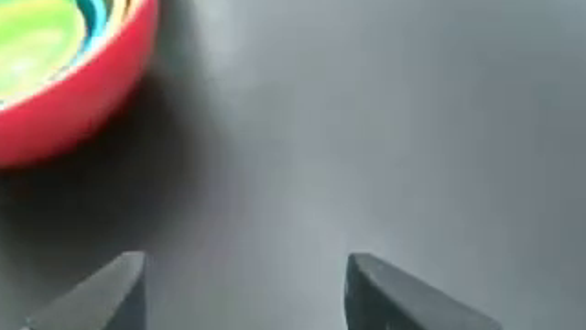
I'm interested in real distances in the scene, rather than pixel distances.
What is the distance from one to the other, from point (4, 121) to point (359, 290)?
1.115 feet

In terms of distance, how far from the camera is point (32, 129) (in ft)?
1.270

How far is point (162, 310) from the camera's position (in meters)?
0.377

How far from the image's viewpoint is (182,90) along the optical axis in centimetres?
51.9

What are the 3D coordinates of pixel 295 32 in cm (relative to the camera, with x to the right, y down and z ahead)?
(0.0, -12.1, 55.3)

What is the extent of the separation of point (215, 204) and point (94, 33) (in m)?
0.181

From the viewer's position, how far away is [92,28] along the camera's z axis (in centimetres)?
48.3

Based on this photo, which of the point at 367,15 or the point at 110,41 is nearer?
the point at 110,41

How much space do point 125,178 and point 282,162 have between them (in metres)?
0.125

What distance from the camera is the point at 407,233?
15.68 inches

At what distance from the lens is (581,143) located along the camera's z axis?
43.3 cm

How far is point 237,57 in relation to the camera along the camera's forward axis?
0.540 meters

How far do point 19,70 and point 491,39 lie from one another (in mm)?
404

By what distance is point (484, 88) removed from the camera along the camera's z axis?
18.79 inches

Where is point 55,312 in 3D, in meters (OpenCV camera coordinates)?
(-0.031, 0.020, 0.074)

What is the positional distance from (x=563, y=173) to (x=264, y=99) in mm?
219

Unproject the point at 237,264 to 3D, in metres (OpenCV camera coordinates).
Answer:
(-0.038, 0.067, 0.395)

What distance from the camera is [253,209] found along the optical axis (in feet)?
1.391

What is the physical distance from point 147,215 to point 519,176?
0.254m

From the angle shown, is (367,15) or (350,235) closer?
(350,235)

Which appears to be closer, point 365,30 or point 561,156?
point 561,156
